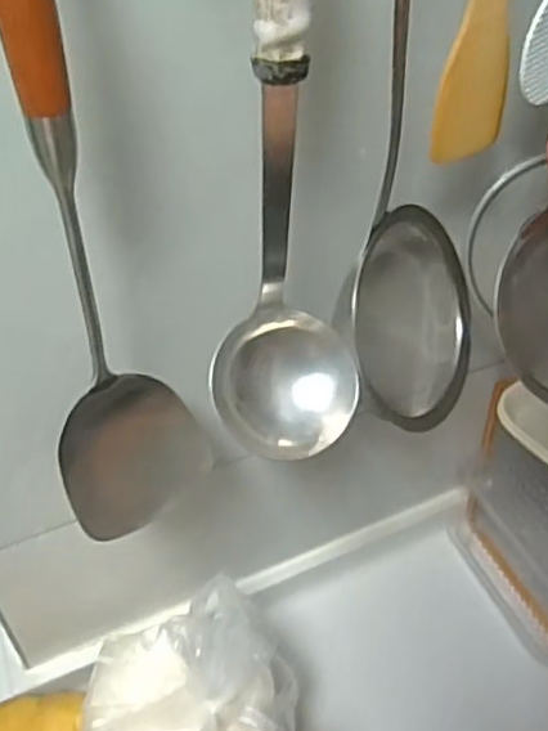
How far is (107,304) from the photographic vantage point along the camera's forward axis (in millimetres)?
504

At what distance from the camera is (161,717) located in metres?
0.592

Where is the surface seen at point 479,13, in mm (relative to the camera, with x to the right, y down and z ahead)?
(106, -181, 409)

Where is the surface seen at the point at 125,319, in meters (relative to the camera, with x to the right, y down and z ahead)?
(-0.096, -0.029, 0.513)

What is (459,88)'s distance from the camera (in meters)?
0.433

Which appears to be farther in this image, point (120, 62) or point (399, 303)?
point (399, 303)

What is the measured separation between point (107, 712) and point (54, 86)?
502mm

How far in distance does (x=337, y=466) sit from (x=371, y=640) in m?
0.173

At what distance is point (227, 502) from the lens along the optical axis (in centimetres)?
73.5

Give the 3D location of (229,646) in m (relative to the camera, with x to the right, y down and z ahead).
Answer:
(-0.033, 0.209, 0.577)

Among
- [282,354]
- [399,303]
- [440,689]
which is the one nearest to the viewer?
[282,354]

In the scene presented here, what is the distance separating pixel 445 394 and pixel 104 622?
0.383 metres

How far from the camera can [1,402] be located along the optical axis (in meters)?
0.538

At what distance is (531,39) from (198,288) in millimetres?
246

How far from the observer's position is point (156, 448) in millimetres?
494

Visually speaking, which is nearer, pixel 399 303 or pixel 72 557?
pixel 399 303

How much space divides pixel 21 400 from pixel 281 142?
0.867 ft

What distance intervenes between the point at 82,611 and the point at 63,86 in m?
0.506

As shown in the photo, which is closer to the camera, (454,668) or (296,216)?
(296,216)

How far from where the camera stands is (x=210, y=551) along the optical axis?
0.735m

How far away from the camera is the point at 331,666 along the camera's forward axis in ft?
2.466

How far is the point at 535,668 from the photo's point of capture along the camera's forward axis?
0.727 metres

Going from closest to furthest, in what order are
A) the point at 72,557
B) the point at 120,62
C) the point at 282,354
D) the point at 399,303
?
1. the point at 120,62
2. the point at 282,354
3. the point at 399,303
4. the point at 72,557
